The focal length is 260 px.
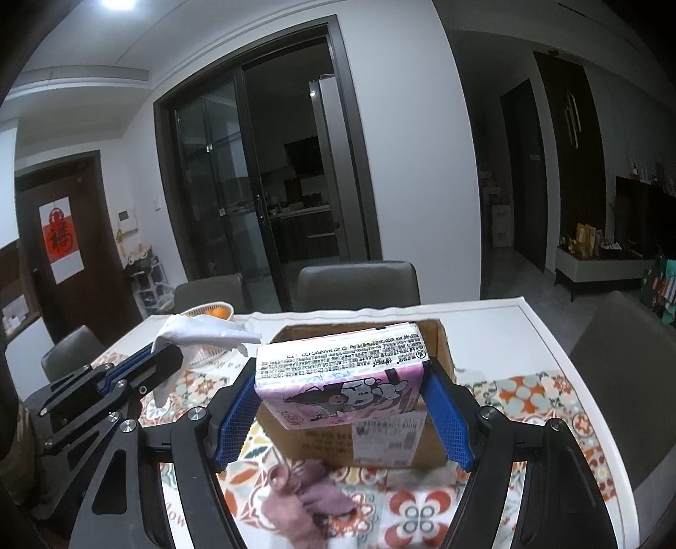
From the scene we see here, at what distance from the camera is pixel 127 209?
168.3cm

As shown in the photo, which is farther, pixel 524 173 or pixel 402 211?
pixel 524 173

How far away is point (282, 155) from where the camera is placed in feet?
10.737

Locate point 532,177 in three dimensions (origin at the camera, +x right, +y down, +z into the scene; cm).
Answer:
(214.3, -128.4, 214.6)

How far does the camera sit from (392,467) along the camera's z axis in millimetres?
280

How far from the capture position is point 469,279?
4.674ft

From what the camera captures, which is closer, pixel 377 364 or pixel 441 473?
pixel 377 364

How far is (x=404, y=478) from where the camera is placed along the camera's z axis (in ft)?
0.880

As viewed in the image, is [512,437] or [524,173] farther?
[524,173]

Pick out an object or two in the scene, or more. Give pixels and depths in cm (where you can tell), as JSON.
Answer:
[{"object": "box", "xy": [440, 338]}, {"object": "mauve sock", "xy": [304, 503], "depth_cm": 24.1}, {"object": "pink tissue pack", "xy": [342, 372], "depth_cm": 9.5}]

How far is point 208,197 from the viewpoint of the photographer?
66.15 inches

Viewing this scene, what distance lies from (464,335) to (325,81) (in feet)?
5.455

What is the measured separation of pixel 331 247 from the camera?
11.529ft

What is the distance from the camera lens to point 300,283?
80.0 cm

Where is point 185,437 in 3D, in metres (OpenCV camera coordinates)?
(-0.045, 0.043, 0.057)

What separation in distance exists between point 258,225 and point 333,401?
1.771 metres

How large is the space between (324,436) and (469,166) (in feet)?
4.617

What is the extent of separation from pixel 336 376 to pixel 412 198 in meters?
1.380
